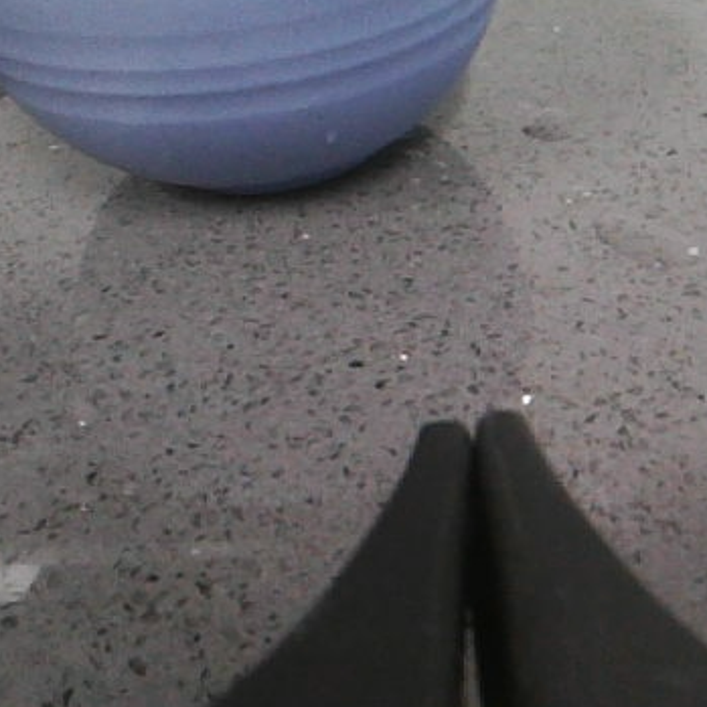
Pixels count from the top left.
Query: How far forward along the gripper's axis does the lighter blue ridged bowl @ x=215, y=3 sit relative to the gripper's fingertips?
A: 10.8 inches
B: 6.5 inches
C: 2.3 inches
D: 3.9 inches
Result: D
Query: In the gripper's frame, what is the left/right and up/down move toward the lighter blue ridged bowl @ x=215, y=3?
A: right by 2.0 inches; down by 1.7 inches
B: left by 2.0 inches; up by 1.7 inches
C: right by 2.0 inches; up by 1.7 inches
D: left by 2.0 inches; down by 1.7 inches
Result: B
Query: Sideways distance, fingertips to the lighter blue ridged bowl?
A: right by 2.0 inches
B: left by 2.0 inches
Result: B
